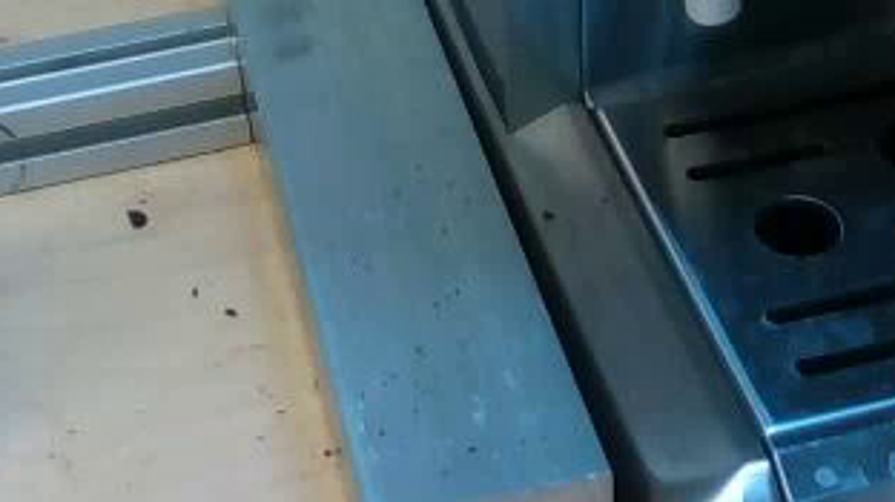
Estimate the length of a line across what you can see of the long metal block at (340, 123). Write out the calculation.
Actual size ≈ 5.1 cm
Opposite edges: (260, 144), (460, 93)
Size in the image = √((460 − 260)² + (144 − 93)²) = 206 px
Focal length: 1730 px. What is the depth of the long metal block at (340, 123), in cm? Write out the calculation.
Distance = focal length × actual size / size in the image = 1730 × 5.1 / 206 = 42.8 cm
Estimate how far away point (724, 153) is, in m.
0.402
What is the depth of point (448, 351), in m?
0.374
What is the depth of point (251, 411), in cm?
43.3
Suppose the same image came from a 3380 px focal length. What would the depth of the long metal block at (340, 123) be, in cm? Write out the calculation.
Distance = focal length × actual size / size in the image = 3380 × 5.1 / 206 = 83.7 cm
